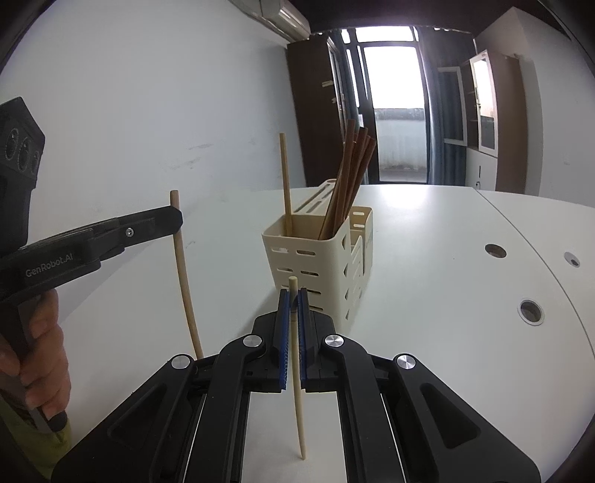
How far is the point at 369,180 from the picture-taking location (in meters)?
3.136

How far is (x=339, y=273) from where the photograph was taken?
0.692 ft

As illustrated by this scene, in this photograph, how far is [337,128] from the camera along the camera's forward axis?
194.5cm

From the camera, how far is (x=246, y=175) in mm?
1346

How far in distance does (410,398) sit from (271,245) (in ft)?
0.601

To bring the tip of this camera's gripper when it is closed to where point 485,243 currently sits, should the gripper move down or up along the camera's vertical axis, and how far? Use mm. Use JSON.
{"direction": "up", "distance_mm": 36}

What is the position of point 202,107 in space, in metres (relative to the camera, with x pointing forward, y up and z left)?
(0.925, 0.680, 0.474)

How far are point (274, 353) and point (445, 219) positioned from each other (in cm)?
59.0

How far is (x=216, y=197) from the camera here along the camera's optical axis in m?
1.091

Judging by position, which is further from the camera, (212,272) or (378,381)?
(212,272)

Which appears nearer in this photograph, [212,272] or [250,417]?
[250,417]

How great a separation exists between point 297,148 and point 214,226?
1.649 m

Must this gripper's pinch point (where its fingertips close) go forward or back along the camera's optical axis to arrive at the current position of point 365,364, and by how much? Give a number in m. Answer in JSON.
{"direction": "back", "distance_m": 0.066}

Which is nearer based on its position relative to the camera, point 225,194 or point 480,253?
point 480,253

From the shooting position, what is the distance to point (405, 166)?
287.1 cm

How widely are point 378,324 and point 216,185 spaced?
3.450 feet

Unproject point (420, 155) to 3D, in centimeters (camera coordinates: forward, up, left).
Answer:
(270.1, 123.0, -173.3)

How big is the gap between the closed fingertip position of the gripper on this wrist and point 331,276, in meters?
0.080

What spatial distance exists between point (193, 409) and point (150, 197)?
2.952ft

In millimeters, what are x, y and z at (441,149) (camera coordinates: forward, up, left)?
(2323, 1204, -1845)

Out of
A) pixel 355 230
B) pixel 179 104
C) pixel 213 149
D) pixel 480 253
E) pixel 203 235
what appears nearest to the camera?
pixel 355 230

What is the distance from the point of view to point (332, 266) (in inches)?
7.84

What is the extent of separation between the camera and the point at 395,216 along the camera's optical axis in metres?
0.560

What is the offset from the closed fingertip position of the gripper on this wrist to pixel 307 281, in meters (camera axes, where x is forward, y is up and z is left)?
(0.089, 0.000, -0.009)

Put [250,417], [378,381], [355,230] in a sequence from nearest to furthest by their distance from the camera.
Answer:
[378,381]
[250,417]
[355,230]

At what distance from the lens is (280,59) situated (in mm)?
1616

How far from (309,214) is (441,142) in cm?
300.2
